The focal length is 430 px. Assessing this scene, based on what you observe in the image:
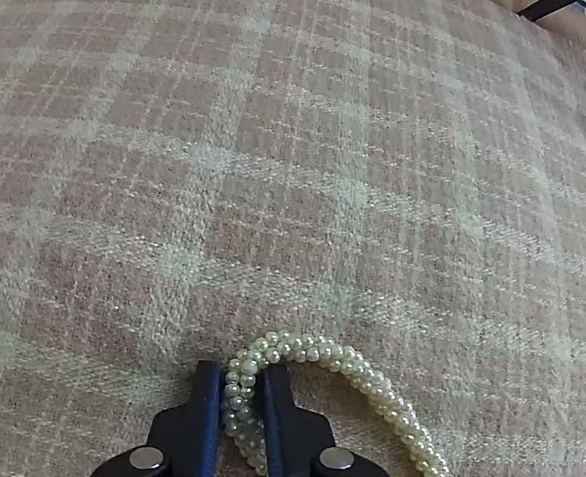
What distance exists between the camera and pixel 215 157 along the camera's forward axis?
0.141 m

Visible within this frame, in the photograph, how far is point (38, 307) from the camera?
0.107 m

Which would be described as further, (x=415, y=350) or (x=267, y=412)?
(x=415, y=350)

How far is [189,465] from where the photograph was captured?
0.071 meters

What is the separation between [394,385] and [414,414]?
0.036 ft

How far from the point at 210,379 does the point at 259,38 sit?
0.473ft

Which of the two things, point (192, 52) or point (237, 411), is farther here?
point (192, 52)

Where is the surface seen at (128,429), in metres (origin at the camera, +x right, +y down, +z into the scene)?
(-0.043, 0.051, 0.099)

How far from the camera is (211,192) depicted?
135 millimetres

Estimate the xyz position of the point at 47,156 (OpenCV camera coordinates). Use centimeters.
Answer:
(-8.4, -3.0, 12.8)

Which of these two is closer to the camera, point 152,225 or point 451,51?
point 152,225

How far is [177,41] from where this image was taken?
164 mm

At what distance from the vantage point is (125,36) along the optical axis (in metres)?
0.161

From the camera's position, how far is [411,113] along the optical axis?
0.561 feet

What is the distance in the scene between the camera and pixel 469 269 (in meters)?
0.143

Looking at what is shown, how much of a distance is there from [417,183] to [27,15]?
0.198m

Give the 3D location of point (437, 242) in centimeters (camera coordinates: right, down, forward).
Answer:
(5.1, 0.1, 14.6)

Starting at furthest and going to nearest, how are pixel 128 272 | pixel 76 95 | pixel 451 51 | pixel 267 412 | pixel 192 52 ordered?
pixel 451 51 → pixel 192 52 → pixel 76 95 → pixel 128 272 → pixel 267 412

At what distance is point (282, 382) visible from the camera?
103 mm

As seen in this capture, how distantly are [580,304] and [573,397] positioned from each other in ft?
0.131

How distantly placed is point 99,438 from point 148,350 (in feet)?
0.094

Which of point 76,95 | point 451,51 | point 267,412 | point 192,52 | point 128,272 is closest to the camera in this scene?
point 267,412

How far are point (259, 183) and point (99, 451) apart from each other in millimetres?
96
